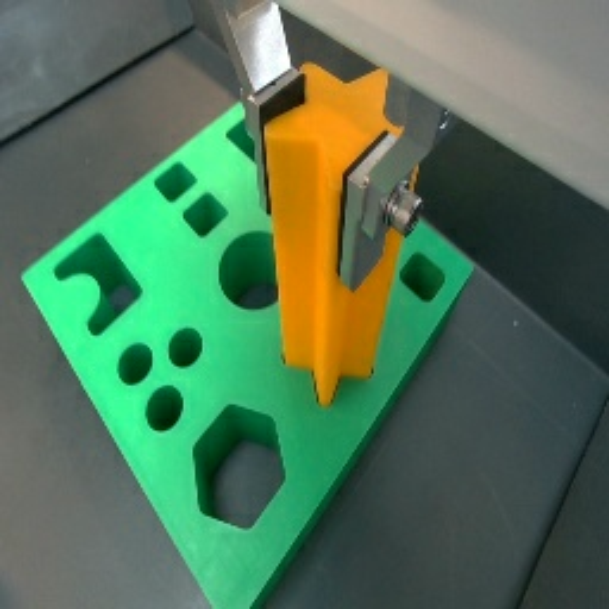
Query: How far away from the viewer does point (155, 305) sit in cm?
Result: Around 24.8 centimetres.
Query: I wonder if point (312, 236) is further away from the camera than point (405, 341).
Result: nope
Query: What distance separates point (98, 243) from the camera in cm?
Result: Depth: 27.9 centimetres.
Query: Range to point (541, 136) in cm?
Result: Somewhere near 6.9 centimetres.
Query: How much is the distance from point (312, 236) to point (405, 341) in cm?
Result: ~11.5 centimetres
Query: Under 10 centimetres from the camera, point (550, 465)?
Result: nope
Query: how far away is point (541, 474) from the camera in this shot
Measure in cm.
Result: Around 25.3 centimetres.
